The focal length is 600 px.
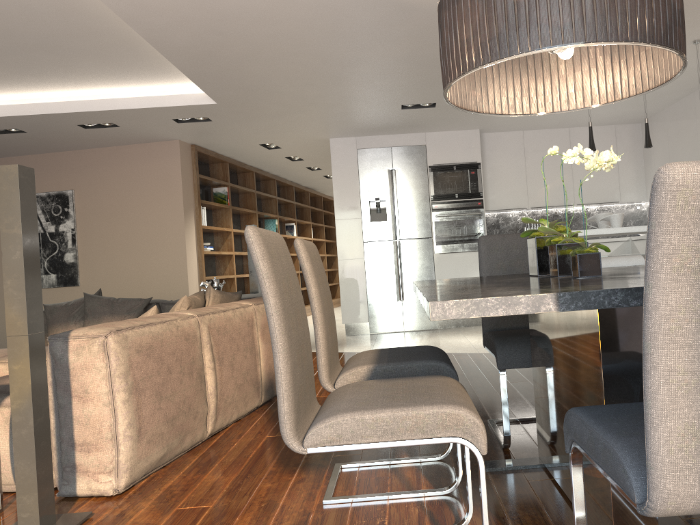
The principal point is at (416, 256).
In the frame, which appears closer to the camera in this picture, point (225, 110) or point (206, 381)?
point (206, 381)

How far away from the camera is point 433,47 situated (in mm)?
4647

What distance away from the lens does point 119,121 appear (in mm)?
6133

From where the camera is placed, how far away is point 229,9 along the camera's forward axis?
3.74m

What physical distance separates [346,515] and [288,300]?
91 centimetres

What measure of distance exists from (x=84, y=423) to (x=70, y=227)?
5.77 meters

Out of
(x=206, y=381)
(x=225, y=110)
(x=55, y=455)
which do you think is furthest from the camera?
(x=225, y=110)

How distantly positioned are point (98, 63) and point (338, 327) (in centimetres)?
484

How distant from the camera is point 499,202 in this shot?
7.90 m

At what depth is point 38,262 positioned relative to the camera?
2.12 meters

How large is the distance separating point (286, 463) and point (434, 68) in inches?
142

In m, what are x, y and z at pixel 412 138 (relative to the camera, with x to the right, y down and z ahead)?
(-0.04, -1.50, 7.63)

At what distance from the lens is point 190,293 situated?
712 cm

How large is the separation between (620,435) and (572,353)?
0.73 m

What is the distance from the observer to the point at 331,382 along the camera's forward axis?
2.19 m

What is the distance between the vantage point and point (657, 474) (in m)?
0.95

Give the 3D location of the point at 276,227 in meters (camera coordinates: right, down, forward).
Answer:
(-2.34, -0.49, 10.06)

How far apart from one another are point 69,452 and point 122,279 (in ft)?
17.4

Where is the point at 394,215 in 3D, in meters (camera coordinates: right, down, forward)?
(-0.27, -0.52, 7.66)

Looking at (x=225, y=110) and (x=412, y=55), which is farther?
(x=225, y=110)

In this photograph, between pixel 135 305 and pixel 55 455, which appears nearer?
pixel 55 455

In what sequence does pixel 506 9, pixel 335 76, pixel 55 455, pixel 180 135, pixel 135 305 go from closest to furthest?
1. pixel 506 9
2. pixel 55 455
3. pixel 135 305
4. pixel 335 76
5. pixel 180 135

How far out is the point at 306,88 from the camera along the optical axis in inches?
215
